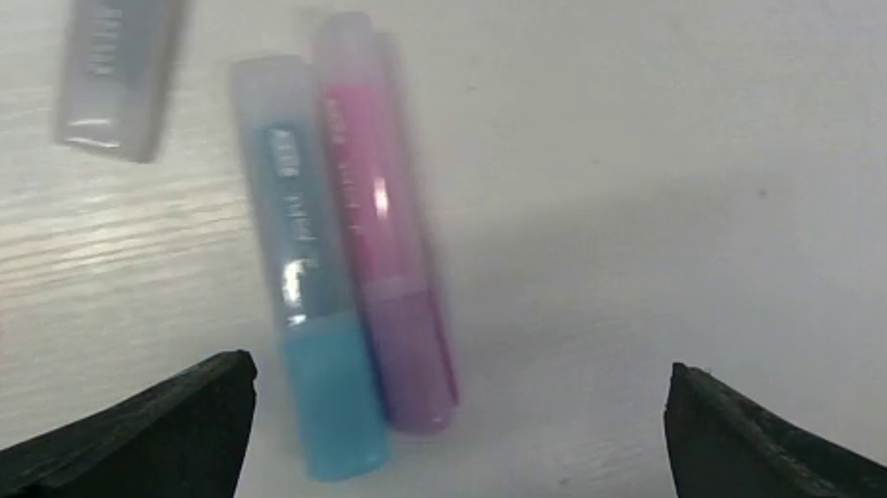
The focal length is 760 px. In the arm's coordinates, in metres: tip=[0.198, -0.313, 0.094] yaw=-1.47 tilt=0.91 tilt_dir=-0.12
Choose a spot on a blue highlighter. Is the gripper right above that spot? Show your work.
Blue highlighter: at (341, 421)
Where the gripper would land: (402, 355)
Error right in the image ≈ -0.017 m
Error up in the image ≈ -0.017 m
Image right, in the arm's axes = (cos(yaw), sin(yaw)) = (cos(-1.47), sin(-1.47)) = (0.101, -0.995)
Image up, in the arm's axes = (-sin(yaw), cos(yaw)) = (0.995, 0.101)
Move = error right × image right + error up × image up = -0.017 × (0.101, -0.995) + (-0.017) × (0.995, 0.101) = (-0.019, 0.015) m
Goal = tip + move = (0.198, -0.313) + (-0.019, 0.015) = (0.179, -0.298) m
Length of the move = √((-0.019)² + 0.015²) = 0.024 m
Lined up (within 0.02 m)? 0.024 ≥ 0.02, so no
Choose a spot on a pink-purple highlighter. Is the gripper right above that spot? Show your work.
Pink-purple highlighter: at (397, 286)
Where the gripper would land: (402, 355)
Error right in the image ≈ -0.002 m
Error up in the image ≈ 0.019 m
Image right, in the arm's axes = (cos(yaw), sin(yaw)) = (cos(-1.47), sin(-1.47)) = (0.101, -0.995)
Image up, in the arm's axes = (-sin(yaw), cos(yaw)) = (0.995, 0.101)
Move = error right × image right + error up × image up = -0.002 × (0.101, -0.995) + 0.019 × (0.995, 0.101) = (0.019, 0.004) m
Goal = tip + move = (0.198, -0.313) + (0.019, 0.004) = (0.217, -0.309) m
Length of the move = √(0.019² + 0.004²) = 0.019 m
Lined up (within 0.02 m)? 0.019 < 0.02, so yes
